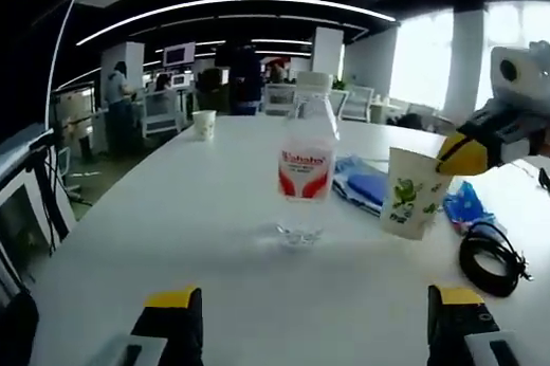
(1) Suppose the camera faces due south. Is the bottle seen at (306, 161) on the east or west side of the white paper cup seen at (203, 119)?
Solution: west
(2) For which would a laser rangefinder at the camera measure a longer light flight time: the white paper cup seen at (203, 119) or the bottle seen at (306, 161)?
Solution: the white paper cup
(3) To get the bottle seen at (306, 161) sliding toward the white paper cup seen at (203, 119), which side of it do I hit, right or left, camera view?
Solution: right
